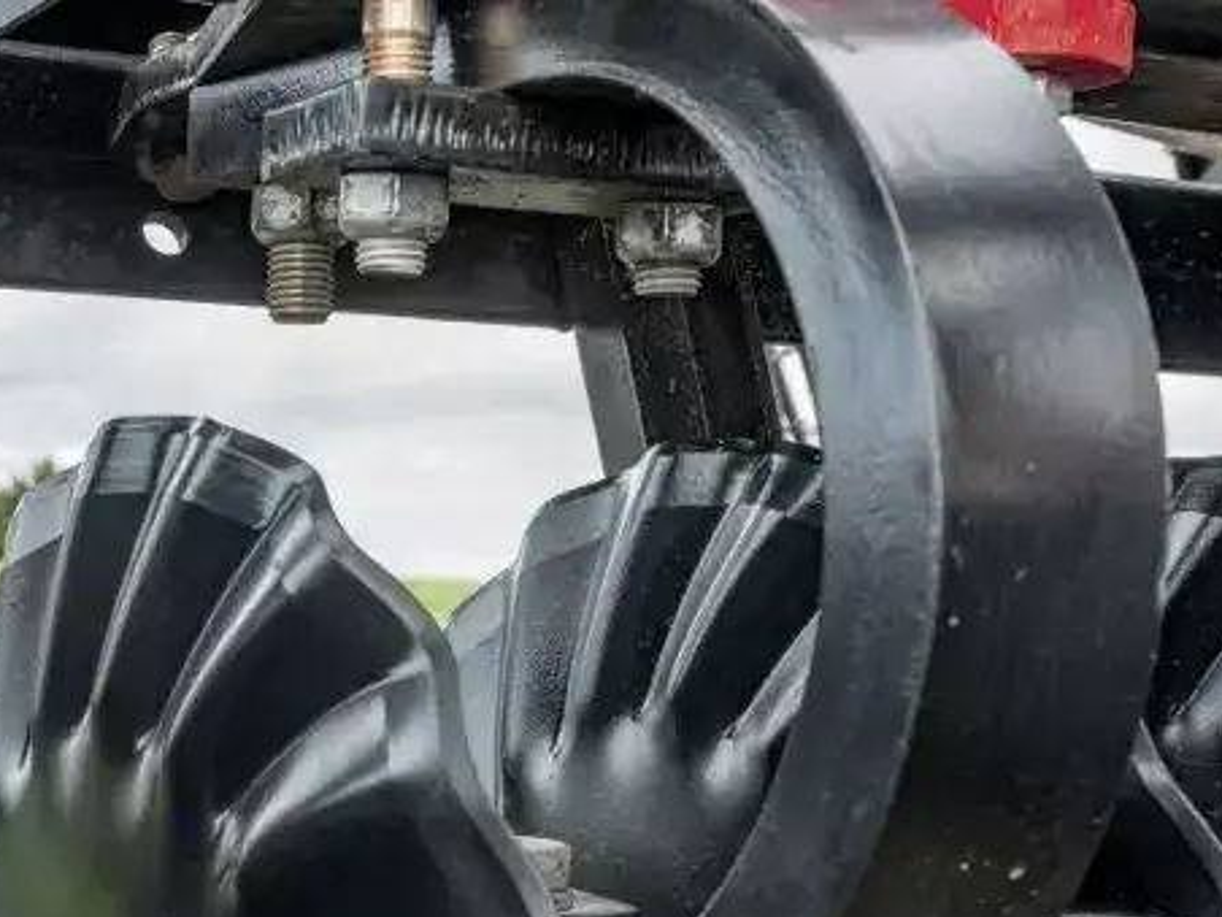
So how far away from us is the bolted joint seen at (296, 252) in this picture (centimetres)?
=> 146 cm
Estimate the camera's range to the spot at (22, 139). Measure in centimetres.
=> 170 cm
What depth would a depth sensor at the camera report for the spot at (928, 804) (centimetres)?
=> 114 cm
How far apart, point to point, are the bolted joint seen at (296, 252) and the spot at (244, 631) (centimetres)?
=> 24 cm
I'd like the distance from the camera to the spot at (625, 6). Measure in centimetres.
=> 122 cm
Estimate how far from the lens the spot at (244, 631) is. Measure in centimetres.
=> 128 cm
